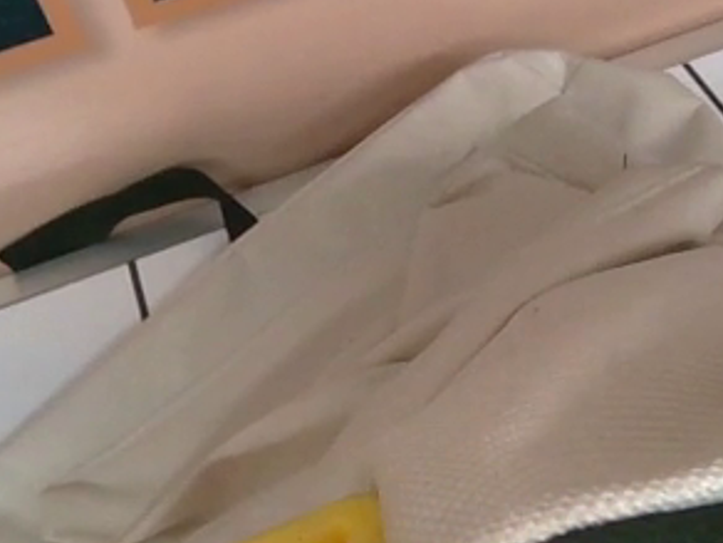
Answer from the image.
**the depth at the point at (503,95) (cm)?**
45.4

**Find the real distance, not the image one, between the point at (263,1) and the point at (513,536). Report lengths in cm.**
38.3

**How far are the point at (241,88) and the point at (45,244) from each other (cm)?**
12.6

